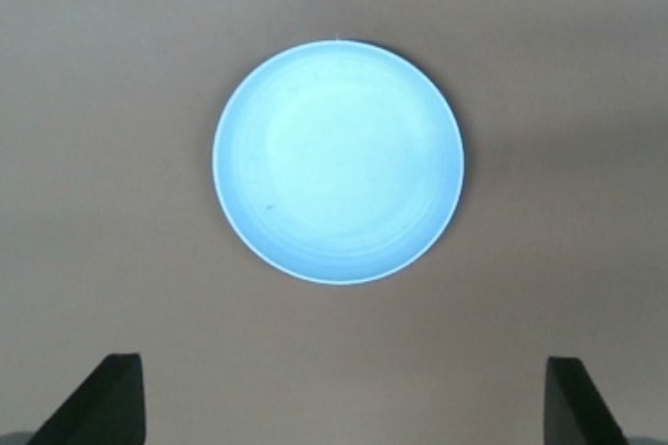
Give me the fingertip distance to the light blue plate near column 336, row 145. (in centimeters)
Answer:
Something like 39.6 centimeters.
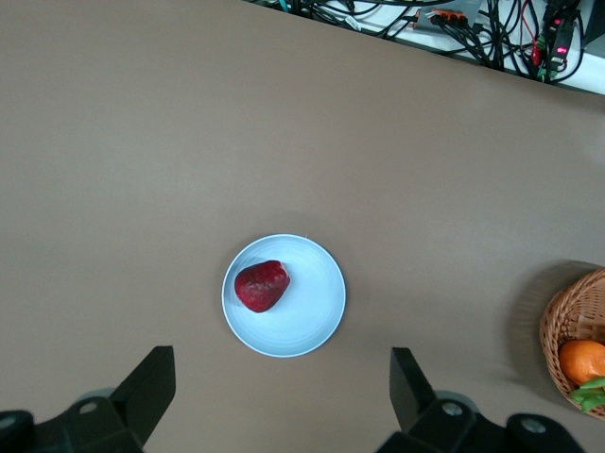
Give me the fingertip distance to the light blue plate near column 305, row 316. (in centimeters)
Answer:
Something like 44.7 centimeters.
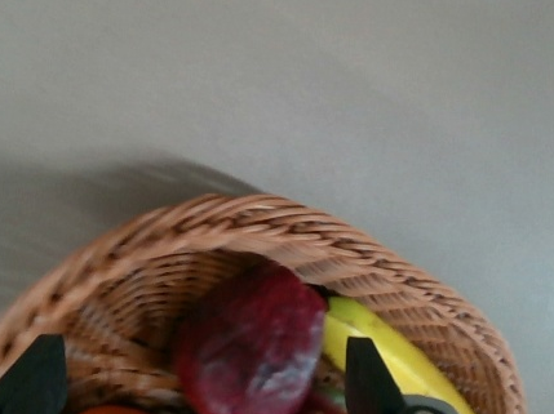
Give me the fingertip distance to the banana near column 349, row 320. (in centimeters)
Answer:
Something like 14.0 centimeters.
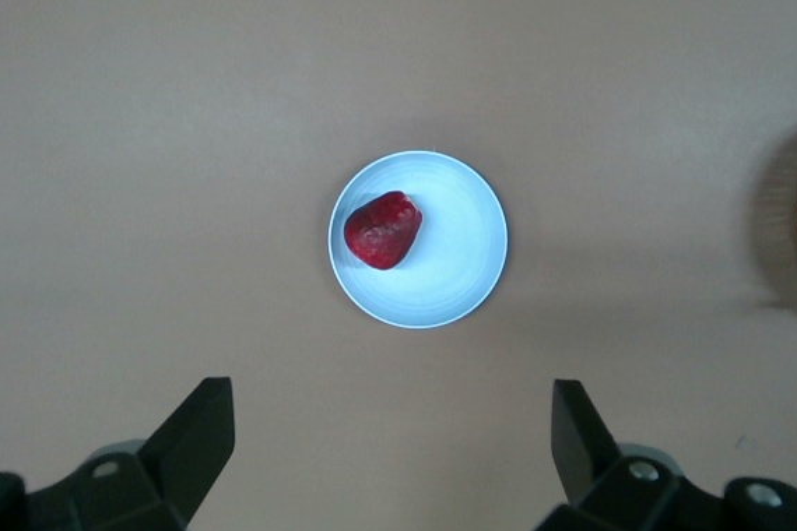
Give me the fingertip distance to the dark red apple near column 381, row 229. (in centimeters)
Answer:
Something like 38.2 centimeters.
